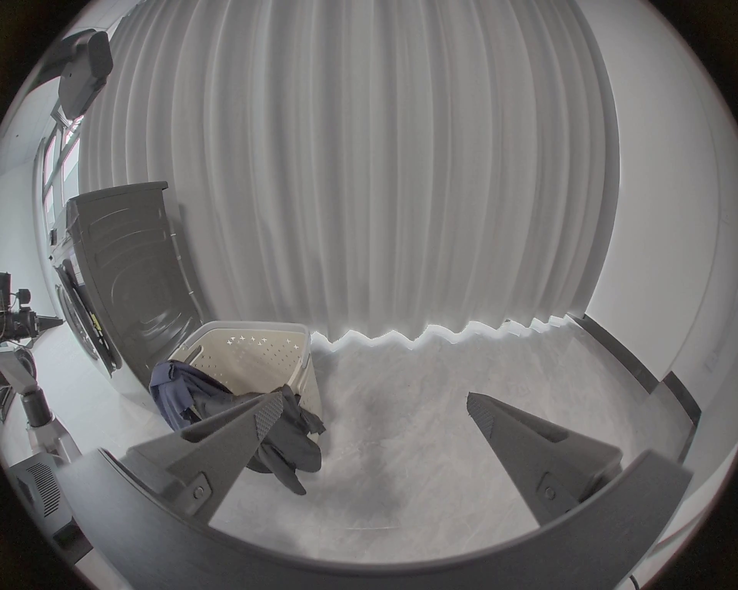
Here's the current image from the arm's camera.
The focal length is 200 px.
Length of the straight line joining the spot at pixel (x=372, y=275) and the spot at pixel (x=228, y=374)?
Options: 31.8 centimetres | 65.0 centimetres | 15.5 centimetres | 133.0 centimetres
Answer:
65.0 centimetres
Say whether the spot at pixel (x=231, y=199) is located less than 100 centimetres from the camera that shot this.
Options: No | Yes
Answer:
Yes
Let me know how far beyond the spot at pixel (x=403, y=244) the spot at pixel (x=270, y=316) sits along the viewing direction.
Options: 18.2 centimetres | 28.3 centimetres | 11.7 centimetres
Answer:
18.2 centimetres
Give the depth of the spot at pixel (x=452, y=314) relative to the camera.
Options: 191.7 centimetres | 392.5 centimetres | 93.6 centimetres
Answer:
93.6 centimetres
What is the distance between the camera and the spot at pixel (x=356, y=276)?
Options: 41.9 centimetres | 169.0 centimetres | 84.1 centimetres | 20.9 centimetres
Answer:
84.1 centimetres
Is distance camera to the spot at pixel (x=372, y=275) smaller than 180 centimetres?
Options: Yes | No
Answer:
Yes
Guess how far the spot at pixel (x=228, y=374) is from the lens.
Options: 30.1 centimetres | 57.7 centimetres
Answer:
57.7 centimetres
